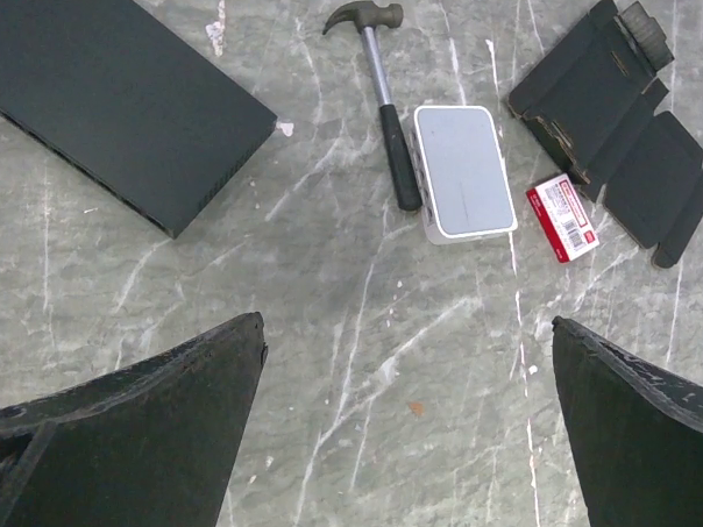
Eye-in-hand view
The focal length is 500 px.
Along whichever side is longest, how long is the small red-and-white carton at (552, 197)? No need to be exact. Answer in a sentence.
I'd guess 7 centimetres.
